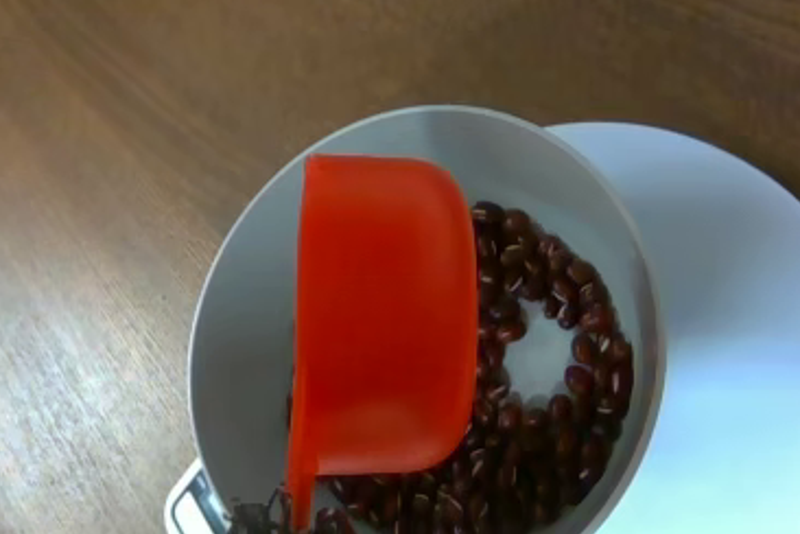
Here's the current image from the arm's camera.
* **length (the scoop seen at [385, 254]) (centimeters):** 5.0
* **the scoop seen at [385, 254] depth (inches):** 4.3
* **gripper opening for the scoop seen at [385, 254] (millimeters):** 27
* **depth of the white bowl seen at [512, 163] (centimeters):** 18.6
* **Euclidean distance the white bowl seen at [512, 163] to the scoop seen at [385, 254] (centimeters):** 9.2
